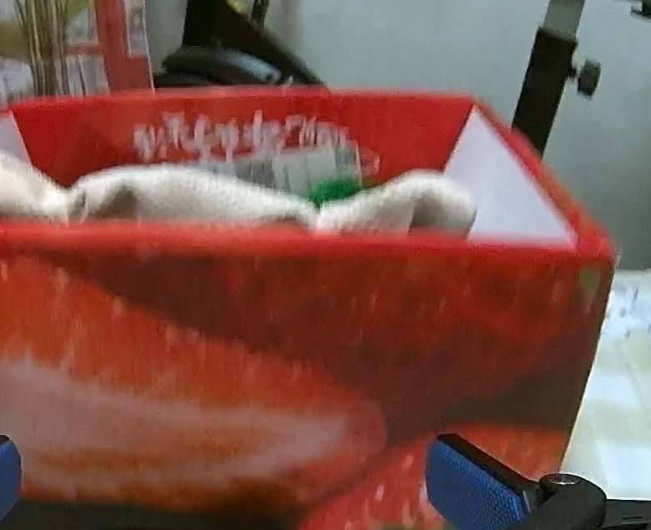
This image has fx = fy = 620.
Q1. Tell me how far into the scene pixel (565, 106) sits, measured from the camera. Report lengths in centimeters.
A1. 111.3 centimeters.

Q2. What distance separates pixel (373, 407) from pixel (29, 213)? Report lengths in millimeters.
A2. 197 millimeters.

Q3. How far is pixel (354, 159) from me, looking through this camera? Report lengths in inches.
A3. 14.8 inches.

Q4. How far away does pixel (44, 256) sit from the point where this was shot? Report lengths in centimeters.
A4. 16.5 centimeters.

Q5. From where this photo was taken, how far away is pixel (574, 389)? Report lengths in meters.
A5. 0.173 meters.

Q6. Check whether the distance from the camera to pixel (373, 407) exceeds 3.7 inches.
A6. Yes.

